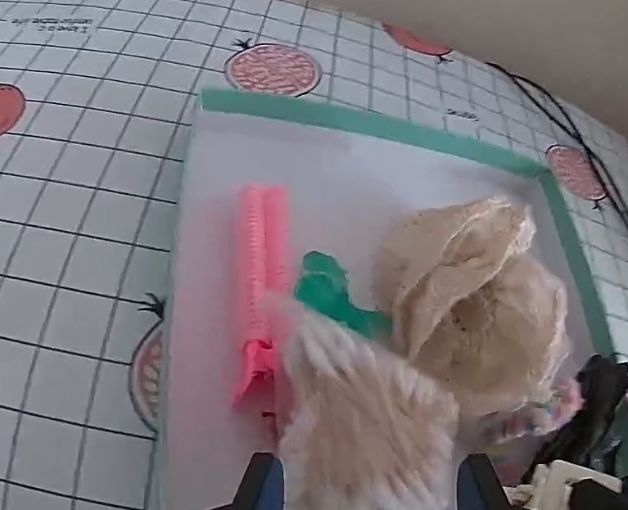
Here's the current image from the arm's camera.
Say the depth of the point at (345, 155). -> 29.7 centimetres
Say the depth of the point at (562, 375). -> 25.7 centimetres
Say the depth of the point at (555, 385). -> 20.2 centimetres
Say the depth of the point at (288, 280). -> 21.2 centimetres
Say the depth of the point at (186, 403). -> 19.3 centimetres
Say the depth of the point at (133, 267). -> 22.4 centimetres
